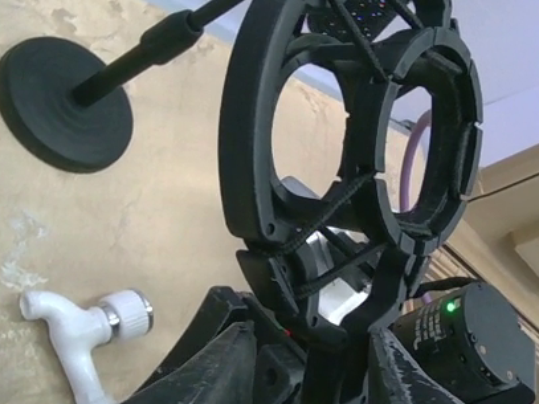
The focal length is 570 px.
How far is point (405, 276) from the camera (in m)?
0.15
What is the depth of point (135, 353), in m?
0.45
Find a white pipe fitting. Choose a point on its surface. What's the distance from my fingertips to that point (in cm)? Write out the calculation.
Where the fingertips would meet: at (310, 337), depth ≈ 14.8 cm
White pipe fitting: at (81, 327), depth ≈ 39.6 cm
Ahead = object depth − fingertip depth = 39.6 − 14.8 = 24.8 cm
Right of the fingertips ≈ -17.4 cm
Down from the fingertips ≈ 3.4 cm
Distance = √(ahead² + right² + down²) = √(24.8² + (-17.4)² + 3.4²) = 30.5 cm
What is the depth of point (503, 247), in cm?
60.9
